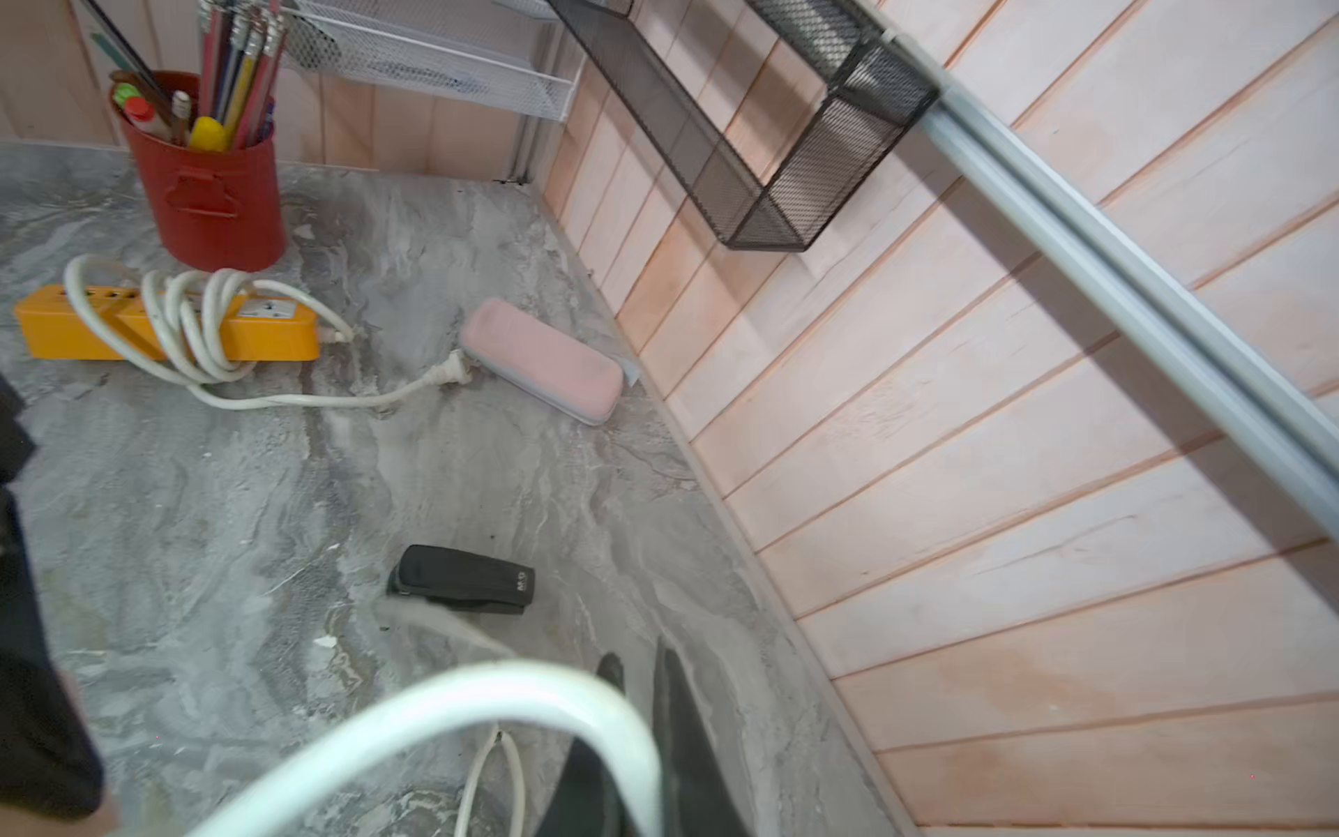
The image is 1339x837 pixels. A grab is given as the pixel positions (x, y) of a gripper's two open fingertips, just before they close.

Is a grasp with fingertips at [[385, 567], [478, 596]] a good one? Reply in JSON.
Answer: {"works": false, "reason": "finger_hits_object"}

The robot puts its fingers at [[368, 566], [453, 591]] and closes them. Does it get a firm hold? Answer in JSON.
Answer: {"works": false, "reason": "finger_hits_object"}

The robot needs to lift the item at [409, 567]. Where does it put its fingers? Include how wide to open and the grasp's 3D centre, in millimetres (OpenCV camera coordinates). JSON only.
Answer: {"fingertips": [[459, 646], [471, 536]], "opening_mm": 78, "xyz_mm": [-137, 126, 362]}

